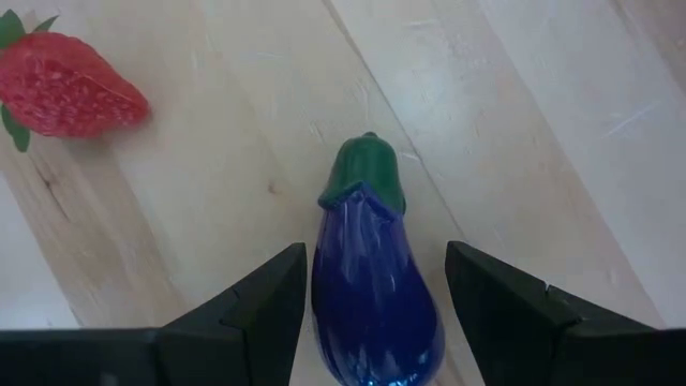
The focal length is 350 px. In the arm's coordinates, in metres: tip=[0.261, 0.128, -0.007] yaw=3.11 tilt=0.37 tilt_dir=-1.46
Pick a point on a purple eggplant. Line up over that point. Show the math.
Purple eggplant: pixel (369, 290)
Where the gripper would land: (379, 254)
Offset right in the picture ~ -0.004 m
Offset up in the picture ~ -0.007 m
Picture right, in the arm's axes = (cos(yaw), sin(yaw)) = (cos(3.11), sin(3.11)) = (-1.000, 0.032)
Picture up, in the arm's axes = (-sin(yaw), cos(yaw)) = (-0.032, -1.000)
Move = offset right * picture right + offset up * picture up = -0.004 * (-1.000, 0.032) + (-0.007) * (-0.032, -1.000) = (0.004, 0.007) m
Target = tip + move = (0.261, 0.128) + (0.004, 0.007) = (0.265, 0.135) m
Distance to move = sqrt(0.004**2 + 0.007**2) = 0.008 m
Lined up to begin with (within 0.02 m)? 0.008 < 0.02, so yes
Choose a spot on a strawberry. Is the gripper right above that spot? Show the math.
Strawberry: pixel (70, 87)
Where the gripper would land: (379, 254)
Offset right in the picture ~ -0.092 m
Offset up in the picture ~ 0.050 m
Picture right, in the arm's axes = (cos(yaw), sin(yaw)) = (cos(3.11), sin(3.11)) = (-1.000, 0.032)
Picture up, in the arm's axes = (-sin(yaw), cos(yaw)) = (-0.032, -1.000)
Move = offset right * picture right + offset up * picture up = -0.092 * (-1.000, 0.032) + 0.050 * (-0.032, -1.000) = (0.090, -0.053) m
Target = tip + move = (0.261, 0.128) + (0.090, -0.053) = (0.351, 0.075) m
Distance to move = sqrt(0.090**2 + (-0.053)**2) = 0.104 m
Lined up (within 0.02 m)? 0.104 >= 0.02, so no
